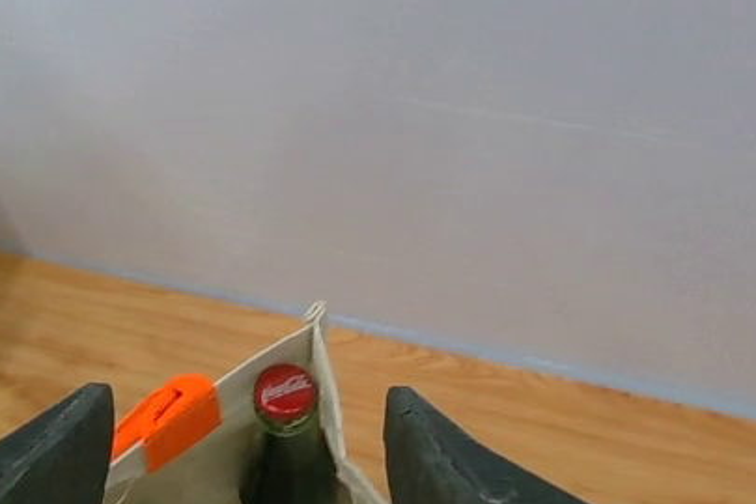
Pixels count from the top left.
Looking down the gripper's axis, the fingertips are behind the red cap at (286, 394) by 0.102 m.
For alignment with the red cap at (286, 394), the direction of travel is right.
